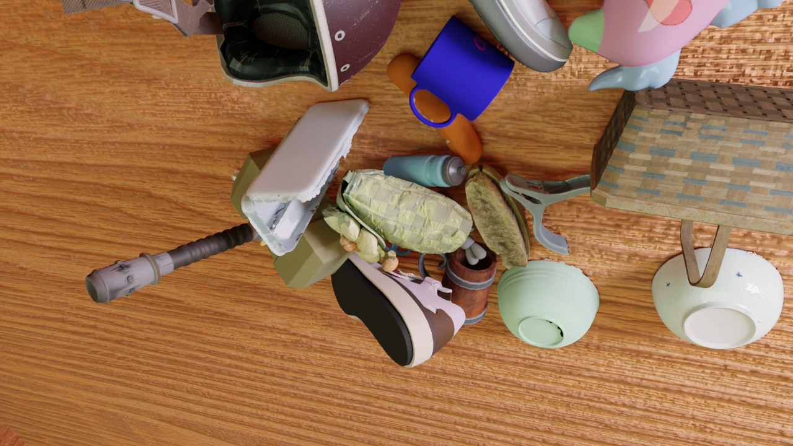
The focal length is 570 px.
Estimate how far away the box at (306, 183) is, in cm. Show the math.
Edges: (360, 99), (273, 253)
Physical size ≈ 22.2 cm
Apparent size = √((360 - 273)² + (253 - 99)²) = 177 px
Depth = focal length × physical size / apparent size = 570 × 22.2 / 177 = 71.5 cm
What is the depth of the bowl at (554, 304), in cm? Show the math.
Edges: (497, 302), (599, 302)
Physical size ≈ 15.0 cm
Apparent size = 599 - 497 = 102 px
Depth = focal length × physical size / apparent size = 570 × 15.0 / 102 = 83.8 cm
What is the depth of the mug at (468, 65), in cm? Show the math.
Edges: (485, 39), (423, 123)
Physical size ≈ 11.5 cm
Apparent size = √((485 - 423)² + (123 - 39)²) = 104 px
Depth = focal length × physical size / apparent size = 570 × 11.5 / 104 = 63.0 cm
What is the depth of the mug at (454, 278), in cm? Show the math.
Edges: (464, 251), (464, 324)
Physical size ≈ 11.0 cm
Apparent size = 324 - 251 = 73 px
Depth = focal length × physical size / apparent size = 570 × 11.0 / 73 = 85.9 cm
